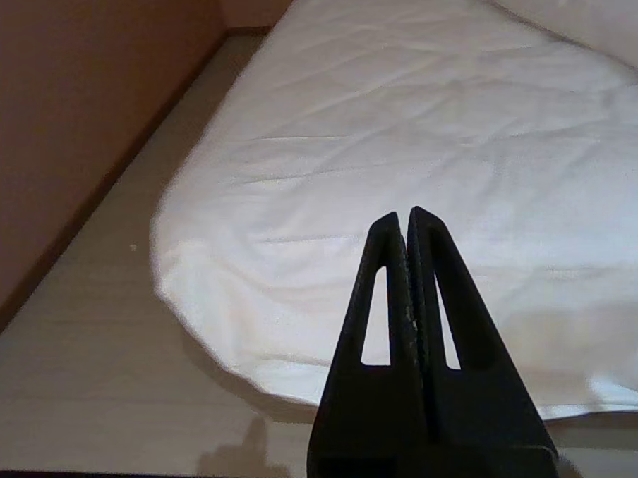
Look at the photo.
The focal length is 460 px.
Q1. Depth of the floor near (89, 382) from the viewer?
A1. 101.2 centimeters

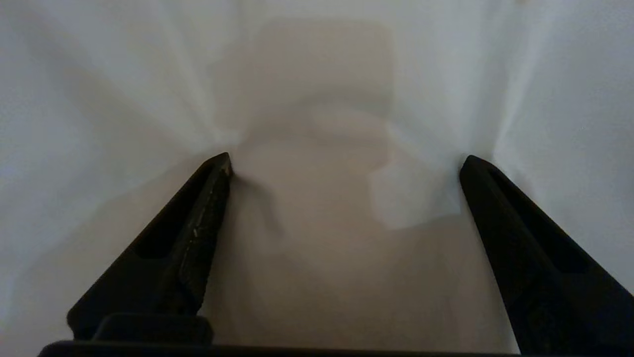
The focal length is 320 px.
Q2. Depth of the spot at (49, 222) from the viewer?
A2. 14.1 centimeters

